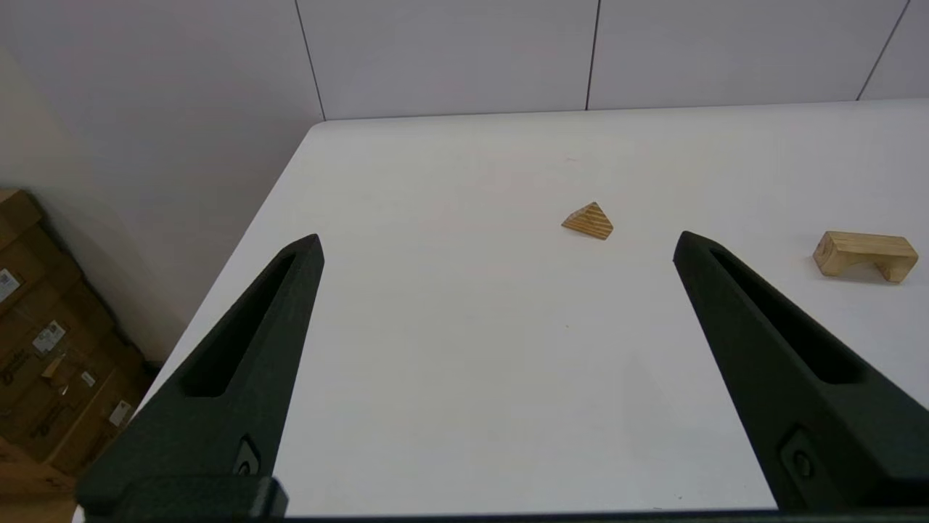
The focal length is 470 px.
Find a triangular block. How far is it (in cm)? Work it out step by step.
Position in the image: (588, 220)
Opposite edges: (573, 212), (612, 225)
Apparent size = sqrt((612 - 573)^2 + (225 - 212)^2) = 41 px
Real size ≈ 4.1 cm
Depth = focal length * real size / apparent size = 470 * 4.1 / 41 = 47.0 cm
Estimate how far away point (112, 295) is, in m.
1.076
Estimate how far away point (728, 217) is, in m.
0.490
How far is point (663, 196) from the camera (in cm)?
52.4
